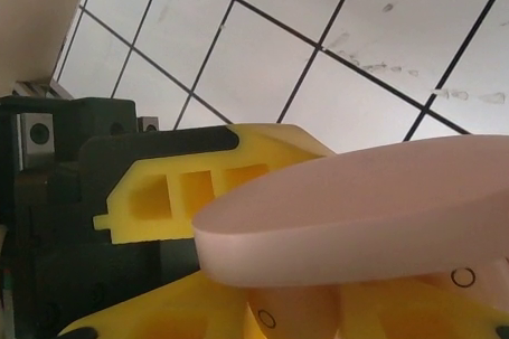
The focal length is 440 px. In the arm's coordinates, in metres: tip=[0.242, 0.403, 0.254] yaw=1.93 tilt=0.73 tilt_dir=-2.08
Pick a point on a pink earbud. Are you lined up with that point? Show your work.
Pink earbud: at (294, 325)
Where the gripper would land if lowered straight down: (294, 281)
Error right in the image ≈ 0.003 m
Error up in the image ≈ -0.006 m
Image right, in the arm's axes = (cos(yaw), sin(yaw)) = (cos(1.93), sin(1.93)) = (-0.352, 0.936)
Image up, in the arm's axes = (-sin(yaw), cos(yaw)) = (-0.936, -0.352)
Move = error right * image right + error up * image up = 0.003 * (-0.352, 0.936) + (-0.006) * (-0.936, -0.352) = (0.005, 0.005) m
New position = tip + move = (0.242, 0.403) + (0.005, 0.005) = (0.247, 0.408) m
Distance to move = sqrt(0.005^2 + 0.005^2) = 0.007 m
Lined up (within 0.02 m)? 0.007 < 0.02, so yes
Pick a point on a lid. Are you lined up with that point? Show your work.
Lid: at (386, 209)
Where the gripper would land if lowered straight down: (294, 281)
Error right in the image ≈ 0.030 m
Error up in the image ≈ 0.020 m
Image right, in the arm's axes = (cos(yaw), sin(yaw)) = (cos(1.93), sin(1.93)) = (-0.352, 0.936)
Image up, in the arm's axes = (-sin(yaw), cos(yaw)) = (-0.936, -0.352)
Move = error right * image right + error up * image up = 0.030 * (-0.352, 0.936) + 0.020 * (-0.936, -0.352) = (-0.029, 0.021) m
New position = tip + move = (0.242, 0.403) + (-0.029, 0.021) = (0.213, 0.424) m
Distance to move = sqrt((-0.029)^2 + 0.021^2) = 0.036 m
Lined up (within 0.02 m)? 0.036 >= 0.02, so no
